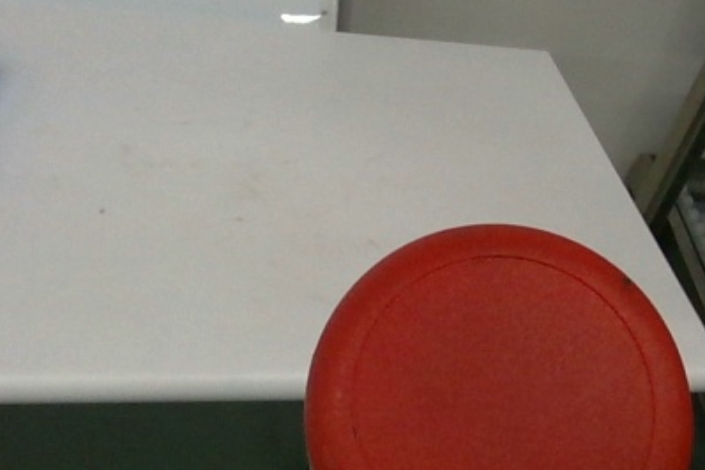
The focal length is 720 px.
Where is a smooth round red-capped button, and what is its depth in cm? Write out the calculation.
Position in the image: (499, 433)
Edges: (306, 417), (691, 417)
Size in pixels = 691 - 306 = 385 px
True size ≈ 3.7 cm
Distance from the camera = focal length · true size / size in pixels = 720 · 3.7 / 385 = 6.9 cm
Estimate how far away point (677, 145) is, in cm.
125.3
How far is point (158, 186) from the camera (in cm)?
57.2
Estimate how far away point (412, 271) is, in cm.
7.1
